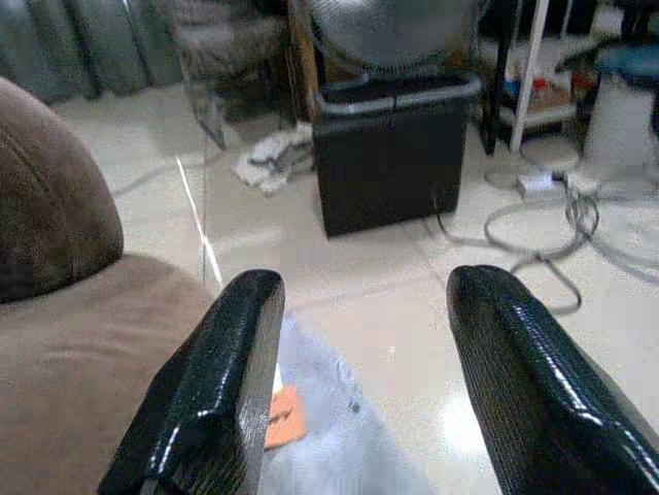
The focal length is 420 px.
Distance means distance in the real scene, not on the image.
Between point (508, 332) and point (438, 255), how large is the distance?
98.3 cm

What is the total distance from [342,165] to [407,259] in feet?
0.90

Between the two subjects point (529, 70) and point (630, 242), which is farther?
point (529, 70)

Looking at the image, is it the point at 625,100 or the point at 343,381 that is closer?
the point at 343,381

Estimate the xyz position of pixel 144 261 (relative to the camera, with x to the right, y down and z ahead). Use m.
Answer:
(-0.245, 0.018, 0.550)

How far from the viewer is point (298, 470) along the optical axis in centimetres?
30.3

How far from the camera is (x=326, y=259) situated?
3.451 ft

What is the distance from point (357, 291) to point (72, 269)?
1.936ft

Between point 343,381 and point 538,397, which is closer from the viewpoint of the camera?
point 538,397

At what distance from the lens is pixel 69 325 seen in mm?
432

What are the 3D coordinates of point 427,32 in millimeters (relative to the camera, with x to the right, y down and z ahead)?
(219, -488, 949)

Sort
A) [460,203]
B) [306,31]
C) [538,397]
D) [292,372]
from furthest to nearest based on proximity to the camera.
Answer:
[460,203]
[306,31]
[292,372]
[538,397]

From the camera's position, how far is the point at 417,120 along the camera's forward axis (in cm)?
96.1

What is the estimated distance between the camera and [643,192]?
1.15 metres

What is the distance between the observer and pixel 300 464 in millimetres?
307

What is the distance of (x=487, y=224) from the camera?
110.7 cm

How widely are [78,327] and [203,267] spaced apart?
0.65 metres

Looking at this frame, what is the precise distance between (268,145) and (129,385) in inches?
45.34

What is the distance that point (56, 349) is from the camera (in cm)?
40.2

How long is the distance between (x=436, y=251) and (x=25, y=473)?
892 mm

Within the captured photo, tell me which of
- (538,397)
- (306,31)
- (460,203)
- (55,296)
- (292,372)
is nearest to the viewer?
(538,397)

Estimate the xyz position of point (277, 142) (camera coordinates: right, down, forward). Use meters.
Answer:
(-0.183, -0.353, 1.420)

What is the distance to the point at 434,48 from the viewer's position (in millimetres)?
974
